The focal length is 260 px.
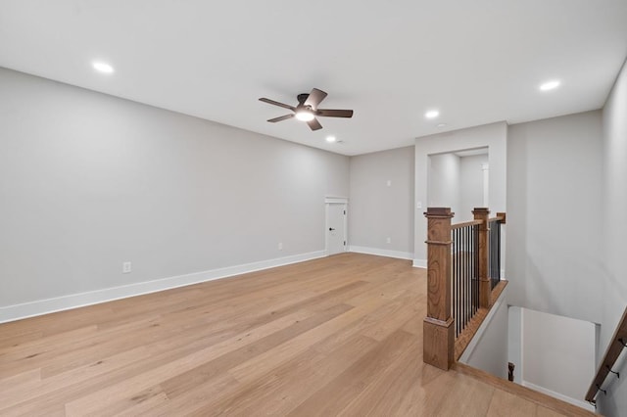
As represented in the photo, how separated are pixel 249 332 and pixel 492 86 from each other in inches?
148

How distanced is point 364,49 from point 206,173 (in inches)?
117

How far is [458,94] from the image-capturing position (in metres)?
3.20

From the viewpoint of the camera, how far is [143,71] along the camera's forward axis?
269 cm

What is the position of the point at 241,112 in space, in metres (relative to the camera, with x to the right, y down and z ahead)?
(-1.06, -1.42, 3.79)

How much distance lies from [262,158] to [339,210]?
8.53ft

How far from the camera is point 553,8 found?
1.83 metres

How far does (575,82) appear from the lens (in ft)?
9.51

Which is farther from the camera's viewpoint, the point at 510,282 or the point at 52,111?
the point at 510,282

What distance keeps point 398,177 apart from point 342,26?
4.42 m

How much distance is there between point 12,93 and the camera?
2.66 metres

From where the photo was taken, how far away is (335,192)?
6.50 m

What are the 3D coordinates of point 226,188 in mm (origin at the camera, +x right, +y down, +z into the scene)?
(-1470, -341, 4375)

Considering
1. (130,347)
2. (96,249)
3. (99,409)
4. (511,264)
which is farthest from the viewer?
(511,264)

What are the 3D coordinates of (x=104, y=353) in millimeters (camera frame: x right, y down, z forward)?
(-1680, 1168, 2072)

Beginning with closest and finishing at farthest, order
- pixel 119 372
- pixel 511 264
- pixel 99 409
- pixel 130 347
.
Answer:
pixel 99 409
pixel 119 372
pixel 130 347
pixel 511 264

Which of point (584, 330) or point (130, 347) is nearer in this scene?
point (130, 347)

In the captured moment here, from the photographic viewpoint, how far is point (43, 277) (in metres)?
2.82

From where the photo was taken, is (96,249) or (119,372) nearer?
(119,372)

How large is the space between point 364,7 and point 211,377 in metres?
2.80

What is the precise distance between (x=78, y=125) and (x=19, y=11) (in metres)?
1.41

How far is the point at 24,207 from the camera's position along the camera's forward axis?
273 centimetres

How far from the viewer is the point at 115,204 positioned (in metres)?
3.28
